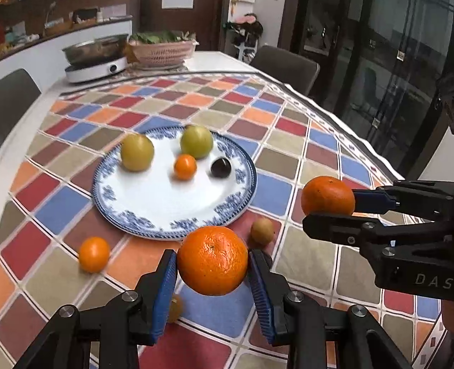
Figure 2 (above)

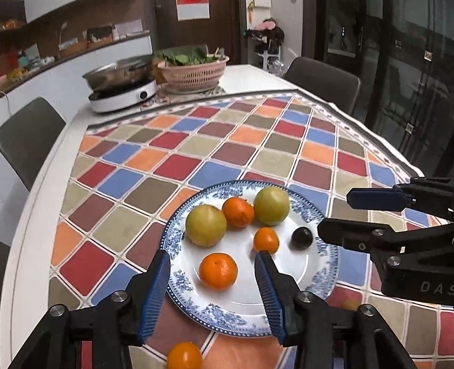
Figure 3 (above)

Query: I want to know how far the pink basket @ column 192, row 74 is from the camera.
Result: 61.4 cm
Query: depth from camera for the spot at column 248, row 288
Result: 21.7 cm
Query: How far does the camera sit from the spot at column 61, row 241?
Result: 25.8 cm
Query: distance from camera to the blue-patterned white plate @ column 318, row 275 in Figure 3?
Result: 21.7 cm
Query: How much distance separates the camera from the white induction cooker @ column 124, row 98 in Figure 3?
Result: 58.7 cm
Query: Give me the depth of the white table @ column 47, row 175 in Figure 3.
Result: 38.8 cm
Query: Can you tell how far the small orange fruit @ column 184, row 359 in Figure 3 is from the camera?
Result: 14.1 cm
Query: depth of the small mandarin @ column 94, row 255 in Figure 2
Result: 16.7 cm
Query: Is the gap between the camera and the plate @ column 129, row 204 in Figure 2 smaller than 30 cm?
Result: yes
